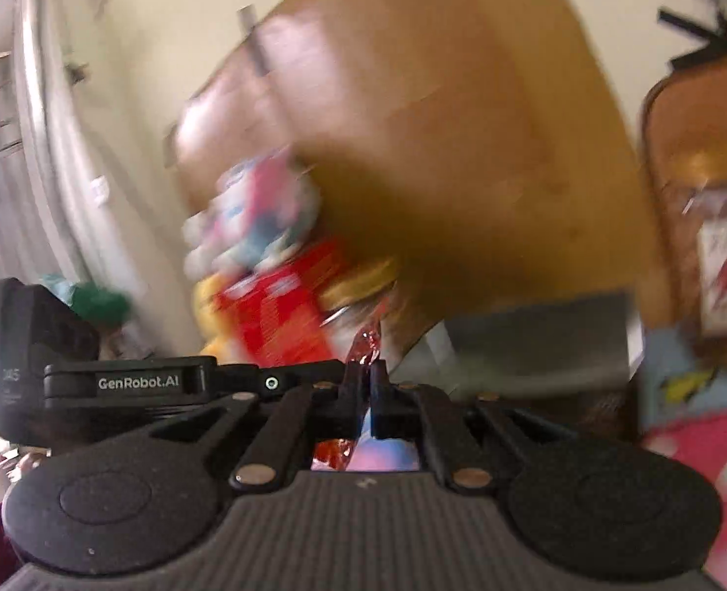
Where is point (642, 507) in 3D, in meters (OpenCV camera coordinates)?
(0.047, 0.036, 0.040)

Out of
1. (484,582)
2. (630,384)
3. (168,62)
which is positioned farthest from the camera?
(168,62)

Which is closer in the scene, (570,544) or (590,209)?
(570,544)

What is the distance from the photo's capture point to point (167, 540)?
0.04 metres

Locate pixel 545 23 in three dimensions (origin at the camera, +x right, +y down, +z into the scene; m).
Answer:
(0.173, -0.256, 0.243)

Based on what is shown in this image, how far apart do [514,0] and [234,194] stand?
410 mm

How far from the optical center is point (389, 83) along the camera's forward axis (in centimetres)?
36.6

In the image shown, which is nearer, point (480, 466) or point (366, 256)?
point (480, 466)

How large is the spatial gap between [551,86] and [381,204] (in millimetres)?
254

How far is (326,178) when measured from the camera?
1.592ft

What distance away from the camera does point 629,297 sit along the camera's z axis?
22.2 cm

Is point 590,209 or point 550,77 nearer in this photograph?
point 550,77

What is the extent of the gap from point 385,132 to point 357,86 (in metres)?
0.07

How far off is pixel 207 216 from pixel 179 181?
0.28 m

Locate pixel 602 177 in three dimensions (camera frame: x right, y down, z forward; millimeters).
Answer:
(237, -115, 292)

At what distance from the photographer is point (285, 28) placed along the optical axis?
39.3 centimetres

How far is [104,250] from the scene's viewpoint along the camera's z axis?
0.78 m

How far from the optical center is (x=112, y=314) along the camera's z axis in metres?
0.77

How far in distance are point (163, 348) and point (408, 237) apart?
692mm

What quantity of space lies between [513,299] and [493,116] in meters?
0.21

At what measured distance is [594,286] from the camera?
13.65 inches

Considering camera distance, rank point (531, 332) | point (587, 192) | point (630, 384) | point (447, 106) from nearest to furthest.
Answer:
1. point (630, 384)
2. point (531, 332)
3. point (587, 192)
4. point (447, 106)

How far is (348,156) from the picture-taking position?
1.475ft
